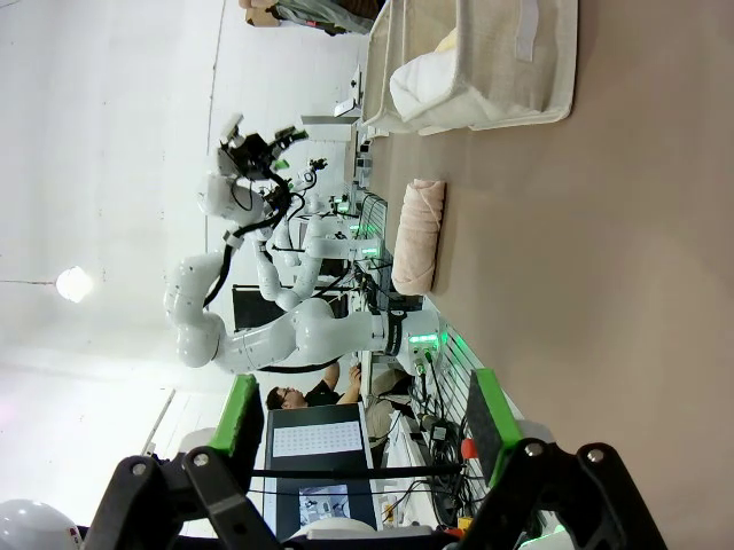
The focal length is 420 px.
> Is it the case that the lamp located at column 70, row 282 lies farther from the camera than pixel column 80, row 218?
A: Yes B: No
B
> From this vantage point, how far off is pixel column 510, row 356?
A: 0.8 m B: 1.3 m C: 0.5 m
C
> Which object, pixel column 504, row 232 or pixel column 122, row 272, has more distance to the camera?
A: pixel column 504, row 232 B: pixel column 122, row 272
B
> From this vantage point, how far off is pixel column 60, row 245?
A: 7.6 m B: 13.8 m C: 2.3 m D: 4.1 m
D
> need distance pixel column 669, row 303 to the lamp located at column 70, row 282
A: 0.6 m B: 1.1 m C: 2.3 m D: 4.7 m
D
